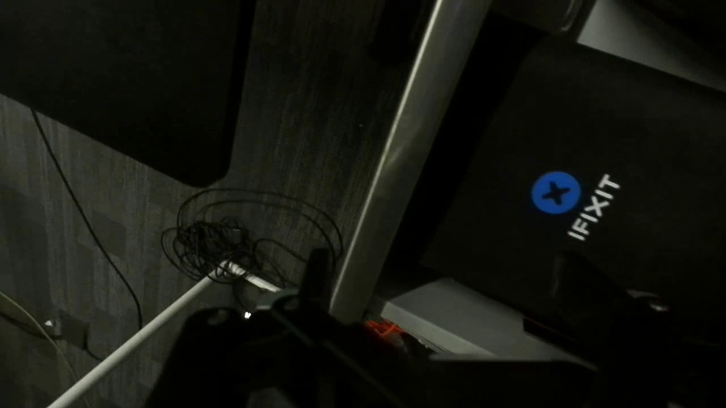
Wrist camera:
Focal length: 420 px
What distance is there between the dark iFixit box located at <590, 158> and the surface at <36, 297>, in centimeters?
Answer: 253.3 cm
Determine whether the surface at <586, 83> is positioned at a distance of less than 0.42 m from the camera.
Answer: yes
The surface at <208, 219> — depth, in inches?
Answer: 57.2 in
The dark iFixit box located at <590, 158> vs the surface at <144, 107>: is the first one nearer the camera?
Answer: yes
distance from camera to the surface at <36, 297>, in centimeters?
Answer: 201.8 cm
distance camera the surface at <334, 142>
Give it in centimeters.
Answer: 117.4 cm
